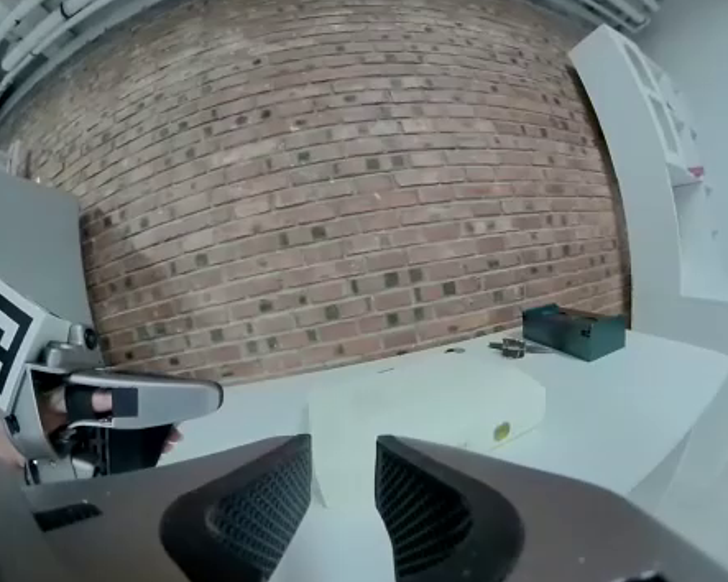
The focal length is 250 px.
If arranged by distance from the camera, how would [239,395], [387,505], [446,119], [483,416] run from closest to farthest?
[387,505] < [483,416] < [239,395] < [446,119]

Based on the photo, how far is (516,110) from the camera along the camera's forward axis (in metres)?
0.78

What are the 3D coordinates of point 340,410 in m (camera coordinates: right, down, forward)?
(-0.033, 0.178, 0.345)

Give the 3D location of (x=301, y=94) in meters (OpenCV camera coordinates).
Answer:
(-0.188, -0.630, 0.672)

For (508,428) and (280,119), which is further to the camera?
(280,119)

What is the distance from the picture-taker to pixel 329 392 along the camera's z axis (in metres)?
0.42

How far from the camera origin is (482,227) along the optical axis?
774 millimetres

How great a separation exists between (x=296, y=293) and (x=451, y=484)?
68.0 centimetres

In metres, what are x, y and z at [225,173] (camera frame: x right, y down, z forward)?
(-0.409, -0.362, 0.654)

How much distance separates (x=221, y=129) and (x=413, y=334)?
34.92 inches

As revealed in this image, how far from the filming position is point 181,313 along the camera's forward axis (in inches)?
25.64

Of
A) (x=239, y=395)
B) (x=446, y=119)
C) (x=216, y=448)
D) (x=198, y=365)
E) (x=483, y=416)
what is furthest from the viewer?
(x=446, y=119)

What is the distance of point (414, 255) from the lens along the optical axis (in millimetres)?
745

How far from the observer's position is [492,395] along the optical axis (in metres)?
0.30

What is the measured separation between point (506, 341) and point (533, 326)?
0.12 meters

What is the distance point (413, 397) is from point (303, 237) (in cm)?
53.0

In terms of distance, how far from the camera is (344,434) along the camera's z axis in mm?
275

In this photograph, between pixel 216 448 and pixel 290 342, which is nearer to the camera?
pixel 216 448

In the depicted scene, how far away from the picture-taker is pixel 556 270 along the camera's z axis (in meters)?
0.82

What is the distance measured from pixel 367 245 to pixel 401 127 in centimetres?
40.6

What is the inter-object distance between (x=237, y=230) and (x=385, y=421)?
64.7cm

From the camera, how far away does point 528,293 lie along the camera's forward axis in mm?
808

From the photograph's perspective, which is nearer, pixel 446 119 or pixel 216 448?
pixel 216 448
